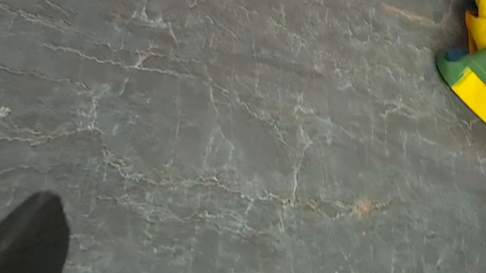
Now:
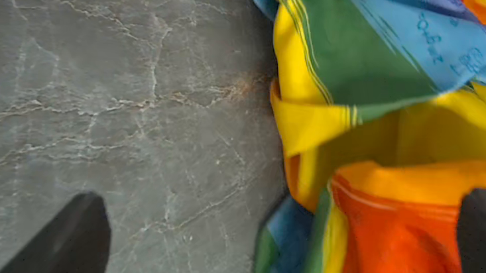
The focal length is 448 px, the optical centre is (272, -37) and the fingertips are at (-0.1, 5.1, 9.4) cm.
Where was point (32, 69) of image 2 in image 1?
[216, 152]
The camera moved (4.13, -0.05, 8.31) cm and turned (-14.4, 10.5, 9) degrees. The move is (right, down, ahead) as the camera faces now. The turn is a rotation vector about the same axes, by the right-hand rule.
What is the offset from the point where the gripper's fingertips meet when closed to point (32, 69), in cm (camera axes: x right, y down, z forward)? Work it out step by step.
In image 1: (216, 152)
Lens distortion: small
With the camera's turn undone = (216, 152) rotated by (14.4, -10.5, -9) degrees = (158, 46)
Parallax in x = 158 - 32 = 126 px
Pixels from centre = 158 - 272 = -114 px
Depth = (focal length * move right - pixels from centre * move ahead) / parallax = (448 * 4.13 - (-114) * 8.31) / 126 = (1850.24 - (-947.34)) / 126 = 2797.58 / 126 = 22.2 cm
Right of the camera ≈ -11.9 cm
Down from the camera ≈ 4.9 cm
Offset = (right, down, depth) - fingertips = (-11.9, 4.9, 22.2) - (-0.1, 5.1, 9.4) = (-11.8, -0.2, 12.8) cm
Between the fingers? no
